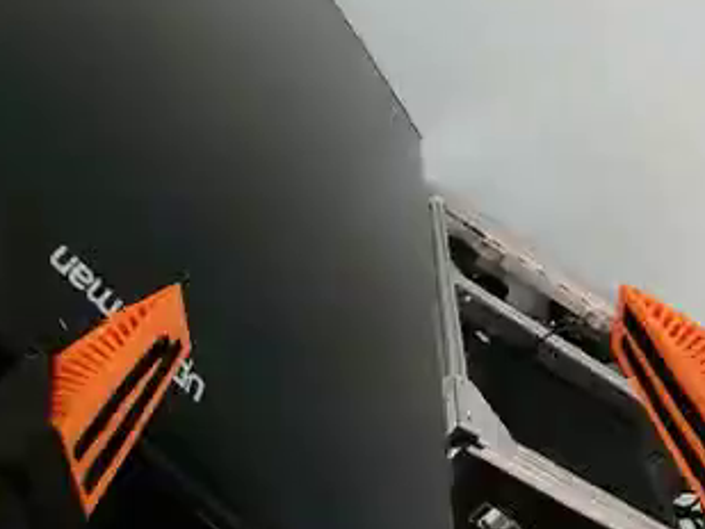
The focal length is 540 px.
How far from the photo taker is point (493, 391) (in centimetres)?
66.0

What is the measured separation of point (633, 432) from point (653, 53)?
570 millimetres

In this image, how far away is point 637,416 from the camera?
762 mm

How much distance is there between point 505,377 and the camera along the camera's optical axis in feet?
2.259

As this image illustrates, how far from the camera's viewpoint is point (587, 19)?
0.782 metres

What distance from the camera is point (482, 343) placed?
711 mm

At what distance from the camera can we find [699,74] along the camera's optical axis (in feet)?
2.661

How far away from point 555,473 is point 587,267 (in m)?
0.594

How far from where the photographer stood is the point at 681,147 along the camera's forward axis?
0.879 metres

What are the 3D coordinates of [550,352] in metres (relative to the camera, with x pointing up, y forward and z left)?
(-0.114, 0.735, -0.265)

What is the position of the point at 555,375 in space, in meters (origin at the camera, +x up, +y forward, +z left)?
(-0.145, 0.742, -0.272)

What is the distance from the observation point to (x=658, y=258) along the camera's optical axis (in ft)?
3.275

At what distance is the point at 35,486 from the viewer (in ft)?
0.411

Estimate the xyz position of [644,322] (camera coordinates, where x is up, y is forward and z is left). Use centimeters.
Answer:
(-1.6, 15.6, -8.4)
